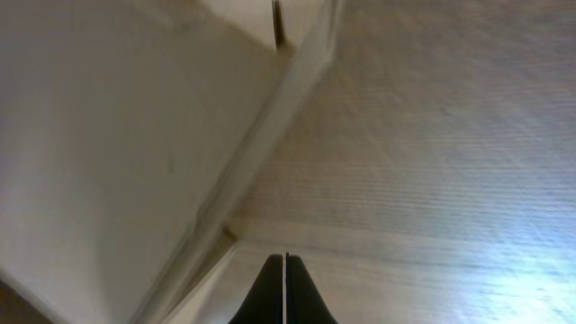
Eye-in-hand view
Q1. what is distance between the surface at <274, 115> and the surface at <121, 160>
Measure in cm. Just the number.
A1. 11.4

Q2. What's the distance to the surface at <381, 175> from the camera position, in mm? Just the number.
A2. 159

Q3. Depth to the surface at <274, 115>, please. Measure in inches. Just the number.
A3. 6.6

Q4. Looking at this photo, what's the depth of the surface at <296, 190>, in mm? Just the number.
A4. 176

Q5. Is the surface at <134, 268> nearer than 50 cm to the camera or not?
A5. yep

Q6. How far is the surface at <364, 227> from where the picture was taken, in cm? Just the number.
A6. 16.8

